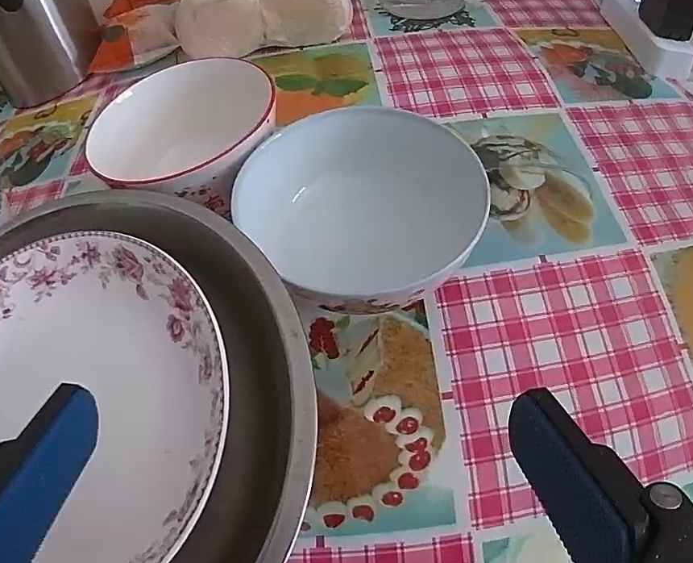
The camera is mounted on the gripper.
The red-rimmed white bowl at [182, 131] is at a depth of 29.4 cm.
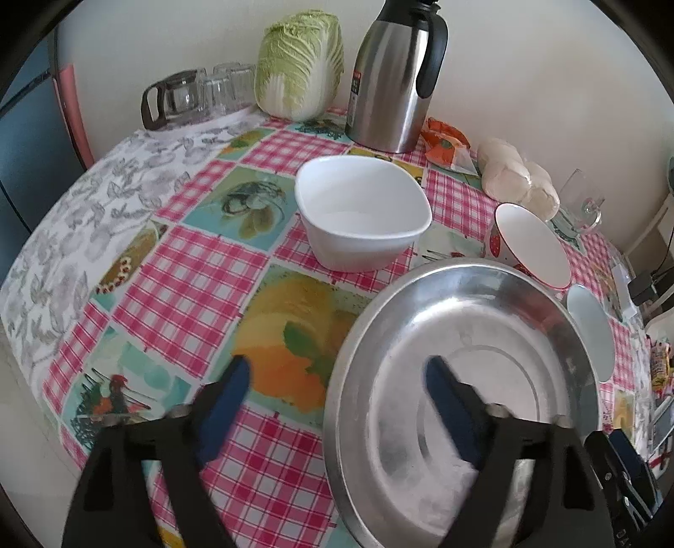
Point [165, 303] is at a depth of 19.3 cm.
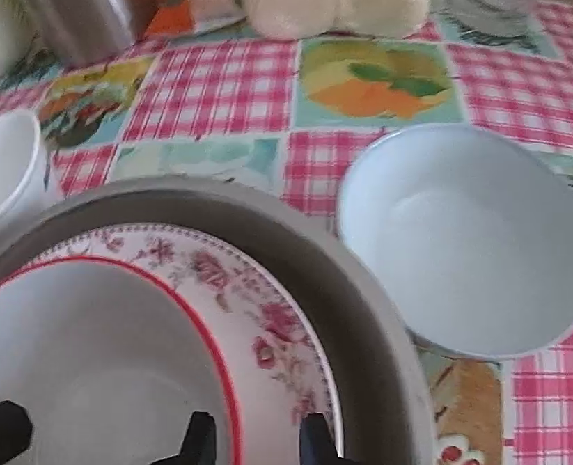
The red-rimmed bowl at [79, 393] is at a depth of 15.5 cm.
